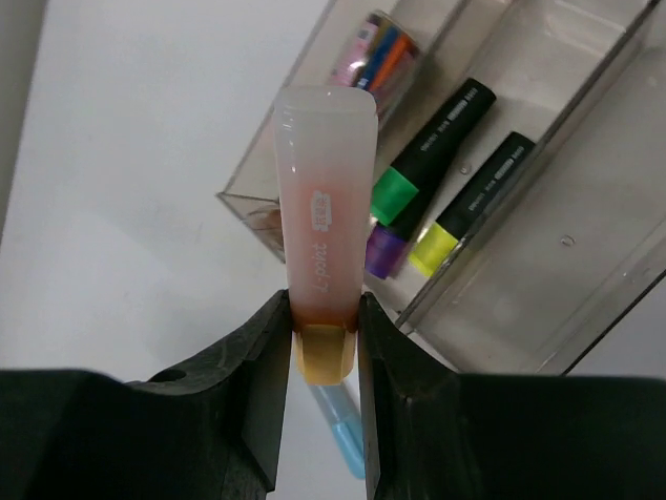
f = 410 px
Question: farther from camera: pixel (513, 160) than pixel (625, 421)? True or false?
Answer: True.

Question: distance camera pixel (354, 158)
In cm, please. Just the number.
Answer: 9.8

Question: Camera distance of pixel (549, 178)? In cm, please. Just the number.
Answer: 24.8

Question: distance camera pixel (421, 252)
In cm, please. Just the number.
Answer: 27.3

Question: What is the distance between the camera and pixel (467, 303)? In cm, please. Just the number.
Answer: 27.5

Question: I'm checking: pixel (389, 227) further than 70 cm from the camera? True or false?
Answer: False.

